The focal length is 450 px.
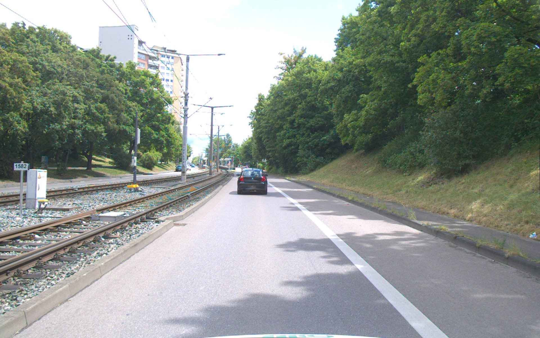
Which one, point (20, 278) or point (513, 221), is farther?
point (513, 221)

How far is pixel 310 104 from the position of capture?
62.6 meters

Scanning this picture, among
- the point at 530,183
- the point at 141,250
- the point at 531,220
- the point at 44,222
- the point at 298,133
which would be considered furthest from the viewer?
the point at 298,133

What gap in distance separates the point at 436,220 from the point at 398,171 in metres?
14.8

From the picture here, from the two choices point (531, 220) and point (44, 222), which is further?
point (44, 222)

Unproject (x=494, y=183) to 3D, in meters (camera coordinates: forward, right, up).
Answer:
(14.77, 7.16, -0.53)

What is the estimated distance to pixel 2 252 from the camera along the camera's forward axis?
310 inches

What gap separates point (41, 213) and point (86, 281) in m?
8.39

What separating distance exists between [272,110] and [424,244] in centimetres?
6062

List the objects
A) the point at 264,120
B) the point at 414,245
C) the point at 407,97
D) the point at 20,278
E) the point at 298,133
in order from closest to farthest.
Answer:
the point at 20,278, the point at 414,245, the point at 407,97, the point at 298,133, the point at 264,120

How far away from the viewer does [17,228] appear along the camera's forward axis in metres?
10.5

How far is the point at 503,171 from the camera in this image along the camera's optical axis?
1558 centimetres

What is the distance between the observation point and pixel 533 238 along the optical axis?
9301mm

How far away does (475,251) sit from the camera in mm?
8523

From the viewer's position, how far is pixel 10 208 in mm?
14470

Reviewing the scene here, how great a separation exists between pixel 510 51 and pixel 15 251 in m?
15.7

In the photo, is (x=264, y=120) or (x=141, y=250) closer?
(x=141, y=250)

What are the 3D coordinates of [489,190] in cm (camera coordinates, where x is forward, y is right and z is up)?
(1419, 671, -71)

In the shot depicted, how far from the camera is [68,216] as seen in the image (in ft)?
43.4

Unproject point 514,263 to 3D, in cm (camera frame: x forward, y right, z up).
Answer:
(742, 393, -151)

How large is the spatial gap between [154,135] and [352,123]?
40.3m

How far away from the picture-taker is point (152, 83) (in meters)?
68.3

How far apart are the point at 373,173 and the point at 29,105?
23315 millimetres
